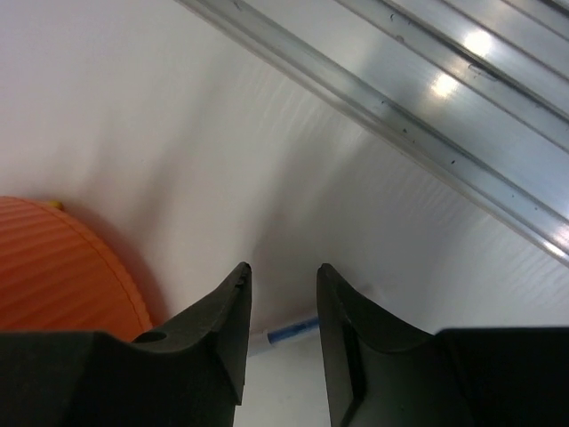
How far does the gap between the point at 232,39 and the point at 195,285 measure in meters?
0.113

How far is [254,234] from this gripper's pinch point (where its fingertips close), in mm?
22

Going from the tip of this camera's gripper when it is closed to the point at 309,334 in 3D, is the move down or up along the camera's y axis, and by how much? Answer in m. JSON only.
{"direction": "down", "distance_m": 0.032}

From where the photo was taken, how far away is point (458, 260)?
13.4 centimetres

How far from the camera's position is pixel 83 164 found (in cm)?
17.6

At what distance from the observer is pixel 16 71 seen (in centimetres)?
17.4

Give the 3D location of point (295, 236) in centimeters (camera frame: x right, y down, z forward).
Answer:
(0.3, 0.9, 15.2)

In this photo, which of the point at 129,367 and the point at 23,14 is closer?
the point at 129,367

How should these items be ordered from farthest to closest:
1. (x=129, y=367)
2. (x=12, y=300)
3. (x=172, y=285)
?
1. (x=172, y=285)
2. (x=12, y=300)
3. (x=129, y=367)

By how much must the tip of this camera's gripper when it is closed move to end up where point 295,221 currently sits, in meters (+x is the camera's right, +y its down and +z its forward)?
(0.005, -0.021, 0.002)

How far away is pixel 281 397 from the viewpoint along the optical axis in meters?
0.176

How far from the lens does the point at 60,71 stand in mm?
166

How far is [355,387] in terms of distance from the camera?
71mm

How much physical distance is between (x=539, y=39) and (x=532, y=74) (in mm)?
12

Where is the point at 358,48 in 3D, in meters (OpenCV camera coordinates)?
(0.028, -0.067, 0.139)

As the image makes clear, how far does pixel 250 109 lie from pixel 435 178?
78 millimetres

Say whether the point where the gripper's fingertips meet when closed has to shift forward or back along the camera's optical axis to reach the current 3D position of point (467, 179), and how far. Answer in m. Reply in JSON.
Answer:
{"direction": "back", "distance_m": 0.018}

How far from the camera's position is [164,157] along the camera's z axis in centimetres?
16.1

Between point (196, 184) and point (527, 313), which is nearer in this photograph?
point (527, 313)

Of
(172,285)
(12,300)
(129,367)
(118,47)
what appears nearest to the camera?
(129,367)

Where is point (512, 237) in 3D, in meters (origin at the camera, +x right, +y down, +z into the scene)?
(0.082, 0.008, 0.127)

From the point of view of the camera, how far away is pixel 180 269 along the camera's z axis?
0.174 meters

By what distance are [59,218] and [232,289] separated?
0.100 meters

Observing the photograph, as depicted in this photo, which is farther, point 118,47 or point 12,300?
point 118,47

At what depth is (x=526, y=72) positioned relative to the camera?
0.127 meters

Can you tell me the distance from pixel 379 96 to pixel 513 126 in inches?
1.98

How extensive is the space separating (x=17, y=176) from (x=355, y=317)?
20.2 cm
